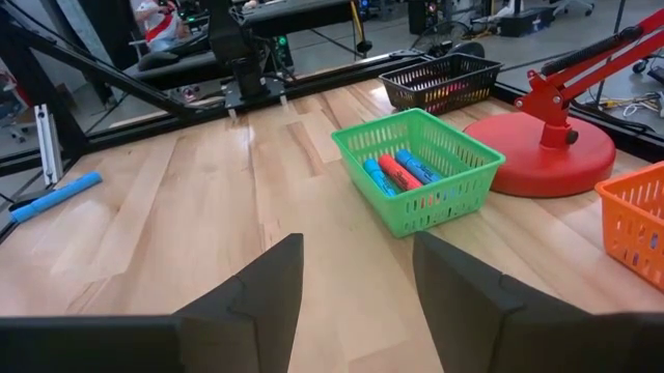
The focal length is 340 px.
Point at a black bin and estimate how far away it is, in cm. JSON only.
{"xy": [437, 86], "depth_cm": 47.8}
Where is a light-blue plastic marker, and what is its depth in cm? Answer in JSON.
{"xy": [88, 180], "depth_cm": 52.4}
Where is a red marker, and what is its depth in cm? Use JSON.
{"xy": [402, 177], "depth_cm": 35.5}
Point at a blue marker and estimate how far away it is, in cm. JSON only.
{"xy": [422, 172], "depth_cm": 35.6}
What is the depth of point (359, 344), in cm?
22.8
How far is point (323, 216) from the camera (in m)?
0.35
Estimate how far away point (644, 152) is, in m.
0.33
